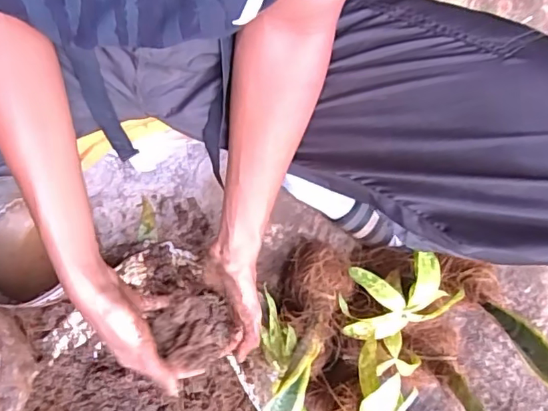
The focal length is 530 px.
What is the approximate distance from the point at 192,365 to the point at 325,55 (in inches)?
12.99

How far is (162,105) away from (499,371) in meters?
0.609

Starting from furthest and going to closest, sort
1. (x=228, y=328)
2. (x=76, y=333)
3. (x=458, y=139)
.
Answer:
(x=76, y=333) > (x=228, y=328) > (x=458, y=139)

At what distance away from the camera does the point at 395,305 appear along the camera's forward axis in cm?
61.3

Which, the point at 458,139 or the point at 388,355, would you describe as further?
the point at 388,355

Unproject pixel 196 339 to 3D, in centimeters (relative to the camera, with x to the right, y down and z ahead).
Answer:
(-8.2, 14.0, 54.8)

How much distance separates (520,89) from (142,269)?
0.531m

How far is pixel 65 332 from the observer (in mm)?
680

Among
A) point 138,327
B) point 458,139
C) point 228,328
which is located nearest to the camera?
point 458,139

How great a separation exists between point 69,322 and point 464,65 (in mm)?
563

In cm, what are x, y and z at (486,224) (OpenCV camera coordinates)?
(15.4, 1.4, 39.8)

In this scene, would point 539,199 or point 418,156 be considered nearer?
point 539,199

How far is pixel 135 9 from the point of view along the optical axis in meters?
0.369

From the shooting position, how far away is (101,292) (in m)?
0.453

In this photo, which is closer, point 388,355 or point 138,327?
point 138,327

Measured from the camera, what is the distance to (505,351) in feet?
2.589

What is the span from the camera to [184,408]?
2.198 feet

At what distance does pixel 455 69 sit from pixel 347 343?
15.97 inches

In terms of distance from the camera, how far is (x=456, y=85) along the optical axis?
40.1 cm

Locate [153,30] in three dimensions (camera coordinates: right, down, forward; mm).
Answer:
(-91, -131, 390)

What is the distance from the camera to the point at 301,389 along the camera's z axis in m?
0.552

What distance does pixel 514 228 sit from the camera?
38.2 cm

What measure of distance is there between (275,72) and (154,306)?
11.13 inches
